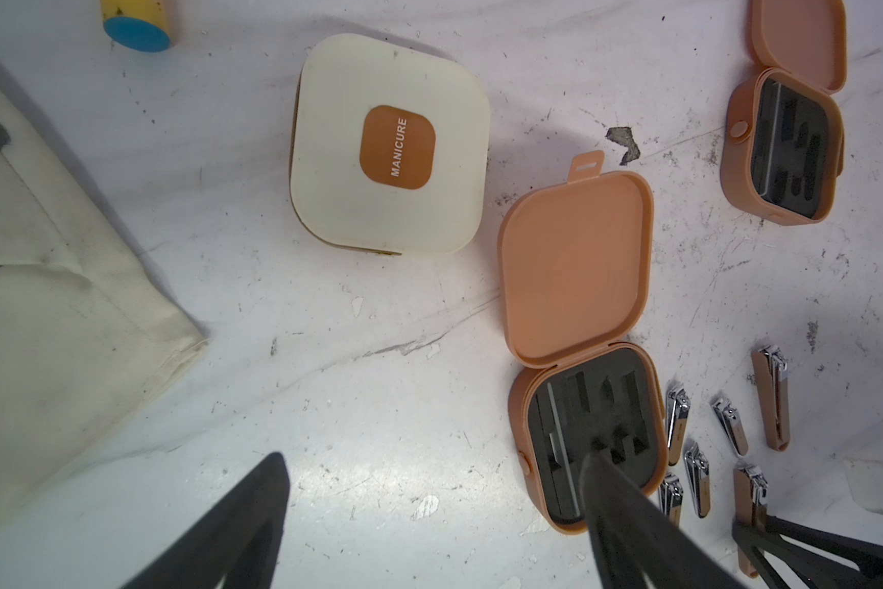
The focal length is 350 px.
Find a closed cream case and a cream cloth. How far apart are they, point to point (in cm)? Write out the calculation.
Closed cream case: at (389, 145), depth ~ 19.0 cm
Cream cloth: at (37, 295), depth ~ 16.6 cm
Difference across the image ~ 18.4 cm
Depth difference = 19.0 - 16.6 = 2.4 cm
Straight-line distance = sqrt(difference across the image**2 + depth difference**2) = sqrt(18.4**2 + 2.4**2) = 18.6 cm
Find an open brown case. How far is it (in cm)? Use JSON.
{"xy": [575, 274], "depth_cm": 22.2}
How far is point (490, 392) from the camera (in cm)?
23.4
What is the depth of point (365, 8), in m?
0.213
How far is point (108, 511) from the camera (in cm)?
17.8
